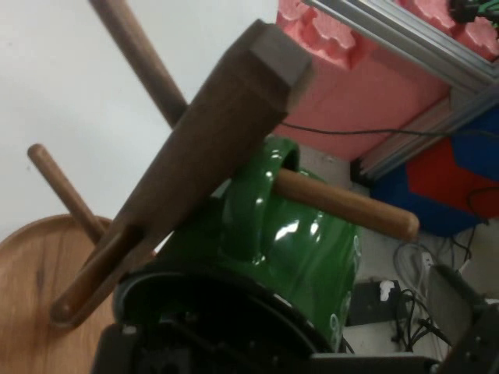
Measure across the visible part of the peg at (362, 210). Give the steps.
True span ~ 4.6 cm
Endpoints: (276, 180), (418, 230)
Span in the image = sqrt((418 - 276)**2 + (230 - 180)**2) = 151 px
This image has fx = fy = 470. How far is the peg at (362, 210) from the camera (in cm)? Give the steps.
Depth = focal length * true span / span in the image = 470 * 4.6 / 151 = 14.3 cm
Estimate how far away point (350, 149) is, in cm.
134.9
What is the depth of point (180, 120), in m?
0.147
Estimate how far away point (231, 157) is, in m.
0.145
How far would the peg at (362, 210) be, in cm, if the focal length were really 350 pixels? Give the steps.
Depth = focal length * true span / span in the image = 350 * 4.6 / 151 = 10.7 cm
